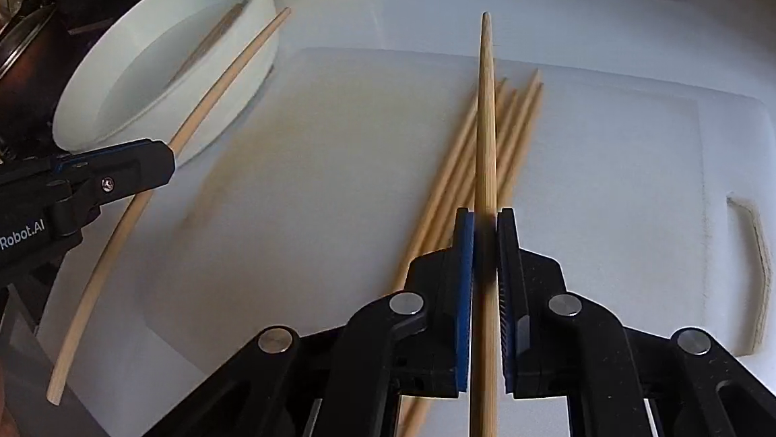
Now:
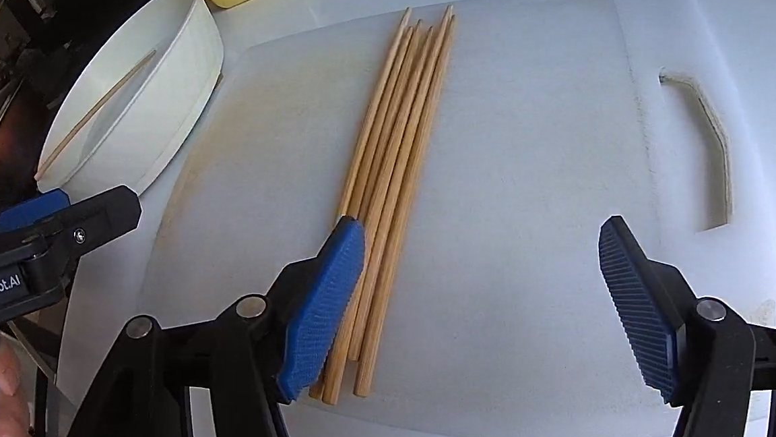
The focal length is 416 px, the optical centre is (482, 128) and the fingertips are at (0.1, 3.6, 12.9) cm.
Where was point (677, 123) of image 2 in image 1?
[733, 248]
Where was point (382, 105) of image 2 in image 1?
[459, 165]
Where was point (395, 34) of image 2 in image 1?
[478, 87]
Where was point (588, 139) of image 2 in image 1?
[655, 251]
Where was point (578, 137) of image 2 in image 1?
[647, 247]
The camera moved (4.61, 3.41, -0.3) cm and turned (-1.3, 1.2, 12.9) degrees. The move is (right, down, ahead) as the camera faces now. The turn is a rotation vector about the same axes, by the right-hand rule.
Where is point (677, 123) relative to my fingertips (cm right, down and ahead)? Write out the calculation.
Match in image 1: (733, 248)
Lens distortion: too large to triangulate
Depth by eye ≈ 20.1 cm
Right of the camera ≈ 10.2 cm
Down from the camera ≈ -0.3 cm
Offset = (right, down, depth) - fingertips = (10.2, -0.3, 20.1) - (0.1, 3.6, 12.9) = (10.1, -3.9, 7.2) cm
Would closing now pinch that exact spot? no
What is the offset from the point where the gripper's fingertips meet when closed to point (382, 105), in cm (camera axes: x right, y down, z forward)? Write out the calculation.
Match in image 1: (459, 165)
Lens distortion: small
Without the rotation = (459, 165) rotated by (1.3, -1.2, -12.9) degrees = (458, 161)
Shift in x = 458 - 382 = 76 px
Pixels from centre = 458 - 482 = -24 px
Depth = (focal length · move right - pixels from centre · move ahead) / shift = (416 · 4.61 - (-24) · (-0.3)) / 76 = (1917.76 - 7.2) / 76 = 1910.56 / 76 = 25.1 cm
Right of the camera ≈ -6.2 cm
Down from the camera ≈ -1.4 cm
Offset = (right, down, depth) - fingertips = (-6.2, -1.4, 25.1) - (0.1, 3.6, 12.9) = (-6.3, -5.0, 12.2) cm
Would closing now pinch that exact spot? no
